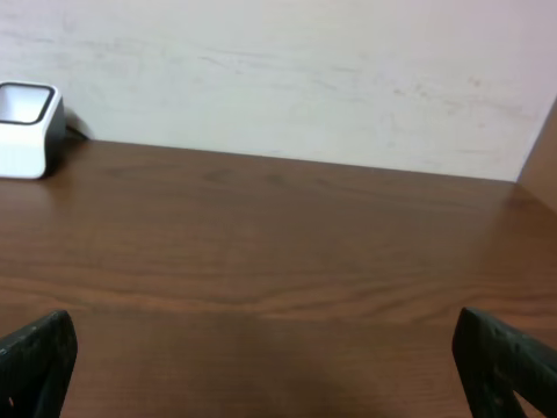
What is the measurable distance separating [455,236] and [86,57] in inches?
22.01

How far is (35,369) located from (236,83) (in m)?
0.531

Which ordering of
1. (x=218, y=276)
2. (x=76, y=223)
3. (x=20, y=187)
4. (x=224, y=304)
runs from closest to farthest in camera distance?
(x=224, y=304) → (x=218, y=276) → (x=76, y=223) → (x=20, y=187)

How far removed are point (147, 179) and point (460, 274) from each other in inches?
15.64

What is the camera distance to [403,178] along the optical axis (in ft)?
2.082

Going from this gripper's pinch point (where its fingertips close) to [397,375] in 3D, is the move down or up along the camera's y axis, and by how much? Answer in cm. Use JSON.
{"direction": "down", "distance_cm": 9.5}

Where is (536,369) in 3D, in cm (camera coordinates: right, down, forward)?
(4.7, 3.0, 7.1)

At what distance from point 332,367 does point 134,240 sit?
22.9 cm

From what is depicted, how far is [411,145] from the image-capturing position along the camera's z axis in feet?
2.118

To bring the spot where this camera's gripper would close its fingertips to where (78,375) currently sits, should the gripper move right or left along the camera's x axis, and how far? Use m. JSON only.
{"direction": "left", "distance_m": 0.132}

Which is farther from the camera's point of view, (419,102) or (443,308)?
(419,102)

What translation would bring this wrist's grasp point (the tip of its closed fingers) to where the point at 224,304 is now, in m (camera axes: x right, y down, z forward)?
(-0.042, 0.049, 0.233)

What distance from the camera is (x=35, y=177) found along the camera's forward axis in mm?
442

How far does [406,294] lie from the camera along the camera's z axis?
1.256ft

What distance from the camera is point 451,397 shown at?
28.8 cm

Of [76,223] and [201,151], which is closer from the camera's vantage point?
[76,223]

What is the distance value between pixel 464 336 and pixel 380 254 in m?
0.346

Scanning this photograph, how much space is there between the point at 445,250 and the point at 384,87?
27.0 centimetres

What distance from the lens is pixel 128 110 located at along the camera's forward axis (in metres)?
0.559

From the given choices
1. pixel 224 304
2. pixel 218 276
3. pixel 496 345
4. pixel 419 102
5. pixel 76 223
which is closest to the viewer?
pixel 496 345

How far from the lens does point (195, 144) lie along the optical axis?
1.964 feet

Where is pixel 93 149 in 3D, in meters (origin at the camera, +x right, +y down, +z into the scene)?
(-0.277, -0.089, 0.547)

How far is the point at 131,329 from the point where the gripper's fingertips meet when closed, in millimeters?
232

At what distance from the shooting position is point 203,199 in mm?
476

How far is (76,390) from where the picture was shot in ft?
0.789

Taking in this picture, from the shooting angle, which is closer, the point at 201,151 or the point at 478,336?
the point at 478,336

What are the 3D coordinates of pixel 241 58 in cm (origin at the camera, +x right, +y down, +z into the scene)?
(-5.3, -21.8, 54.2)
